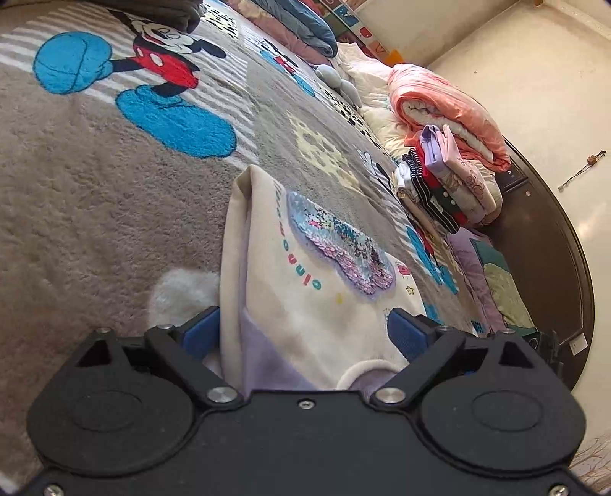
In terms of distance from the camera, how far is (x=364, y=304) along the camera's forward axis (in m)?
0.197

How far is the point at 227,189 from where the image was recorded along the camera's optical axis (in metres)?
0.195

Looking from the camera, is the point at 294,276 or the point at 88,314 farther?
the point at 294,276

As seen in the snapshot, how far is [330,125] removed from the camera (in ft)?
1.774

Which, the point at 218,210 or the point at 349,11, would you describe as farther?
the point at 349,11

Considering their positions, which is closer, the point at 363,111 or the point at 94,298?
the point at 94,298

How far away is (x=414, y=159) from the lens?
0.674 meters

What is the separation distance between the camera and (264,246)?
0.147 meters

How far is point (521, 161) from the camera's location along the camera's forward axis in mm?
1091

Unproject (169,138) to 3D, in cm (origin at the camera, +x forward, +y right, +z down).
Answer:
(17.5, -9.7, -7.6)

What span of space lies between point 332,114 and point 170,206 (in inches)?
23.52

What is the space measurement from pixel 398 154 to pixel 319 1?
1.129 meters

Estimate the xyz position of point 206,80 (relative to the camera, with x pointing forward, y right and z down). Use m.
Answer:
(0.271, -0.115, -0.188)

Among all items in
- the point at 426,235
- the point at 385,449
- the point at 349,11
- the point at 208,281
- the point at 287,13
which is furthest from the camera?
the point at 349,11

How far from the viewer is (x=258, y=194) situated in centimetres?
16.7

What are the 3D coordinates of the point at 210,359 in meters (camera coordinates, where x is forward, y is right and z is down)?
(0.111, -0.042, 0.049)

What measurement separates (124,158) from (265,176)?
9.1 cm

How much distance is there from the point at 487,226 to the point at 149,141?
1299 millimetres

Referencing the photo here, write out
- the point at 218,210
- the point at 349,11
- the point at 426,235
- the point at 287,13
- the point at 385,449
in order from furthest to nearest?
the point at 349,11
the point at 287,13
the point at 426,235
the point at 218,210
the point at 385,449

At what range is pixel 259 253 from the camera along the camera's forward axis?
0.142 metres

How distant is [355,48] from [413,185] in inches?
49.97

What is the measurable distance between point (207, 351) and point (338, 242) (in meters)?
0.126

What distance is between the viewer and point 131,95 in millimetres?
165
